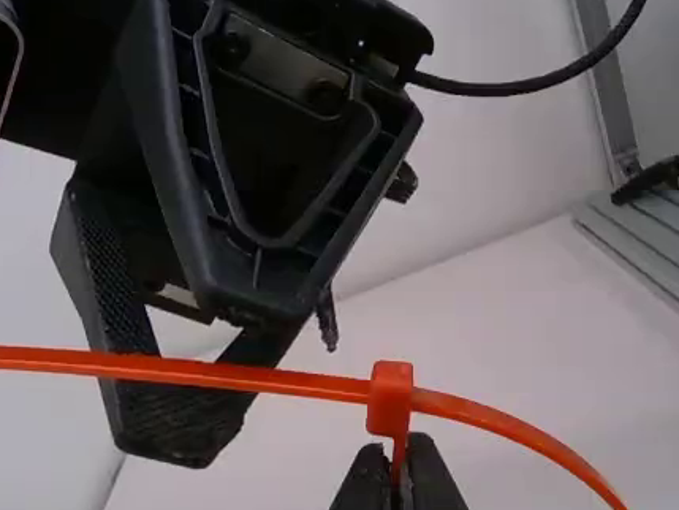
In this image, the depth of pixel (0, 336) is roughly 69.8 cm.
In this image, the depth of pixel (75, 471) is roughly 72.5 cm.
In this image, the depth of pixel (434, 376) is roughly 68.9 cm.
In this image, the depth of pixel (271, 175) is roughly 14.8 cm.
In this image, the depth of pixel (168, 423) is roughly 9.5 cm.
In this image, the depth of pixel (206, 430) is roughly 9.8 cm.
